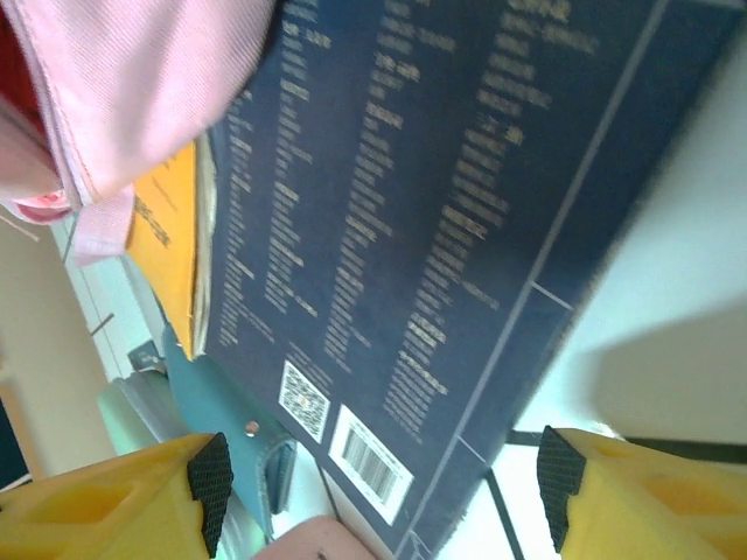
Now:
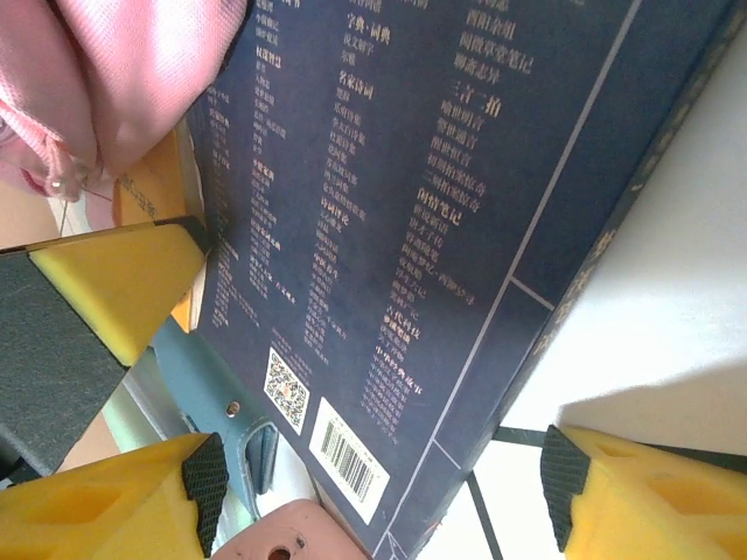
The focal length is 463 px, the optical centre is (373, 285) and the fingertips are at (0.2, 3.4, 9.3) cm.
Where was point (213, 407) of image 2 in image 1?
[229, 427]
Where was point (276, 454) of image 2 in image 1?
[293, 472]
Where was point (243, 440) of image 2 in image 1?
[263, 458]
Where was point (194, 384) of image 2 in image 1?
[210, 405]
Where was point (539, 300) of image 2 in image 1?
[558, 301]
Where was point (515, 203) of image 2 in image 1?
[535, 217]
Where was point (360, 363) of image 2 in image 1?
[383, 369]
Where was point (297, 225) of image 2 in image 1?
[321, 243]
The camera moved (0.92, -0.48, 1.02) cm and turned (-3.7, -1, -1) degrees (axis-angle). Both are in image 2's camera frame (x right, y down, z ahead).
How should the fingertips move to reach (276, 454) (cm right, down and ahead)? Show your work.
In image 1: (293, 472)
Lens distortion: small
Without the rotation = (293, 472) rotated by (3.7, 1, 1) degrees = (300, 436)
Disparity in x = 300 - 276 = 24 px
Pixels from centre = 300 - 373 = -73 px
Depth = (focal length * move right - pixels from centre * move ahead) / disparity = (463 * 0.92 - (-73) * 1.02) / 24 = (425.96 - (-74.46)) / 24 = 500.42 / 24 = 20.9 cm
Right of the camera = (x - centre x) * depth / focal length = (276 - 373) * 20.9 / 463 = -4.4 cm
Down from the camera = (y - centre y) * depth / focal length = (454 - 285) * 20.9 / 463 = 7.6 cm
Offset = (right, down, depth) - fingertips = (-4.4, 7.6, 20.9) - (0.2, 3.4, 9.3) = (-4.6, 4.2, 11.6) cm
Between the fingers? no
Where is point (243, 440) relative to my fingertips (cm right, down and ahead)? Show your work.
In image 1: (263, 458)
Lens distortion: small
Without the rotation = (263, 458) rotated by (3.7, 1, 1) degrees = (271, 422)
Disparity in x = 271 - 243 = 28 px
Pixels from centre = 271 - 373 = -102 px
Depth = (focal length * move right - pixels from centre * move ahead) / disparity = (463 * 0.92 - (-102) * 1.02) / 28 = (425.96 - (-104.04)) / 28 = 530 / 28 = 18.9 cm
Right of the camera = (x - centre x) * depth / focal length = (243 - 373) * 18.9 / 463 = -5.3 cm
Down from the camera = (y - centre y) * depth / focal length = (440 - 285) * 18.9 / 463 = 6.3 cm
Offset = (right, down, depth) - fingertips = (-5.3, 6.3, 18.9) - (0.2, 3.4, 9.3) = (-5.5, 2.9, 9.6) cm
Between the fingers? no
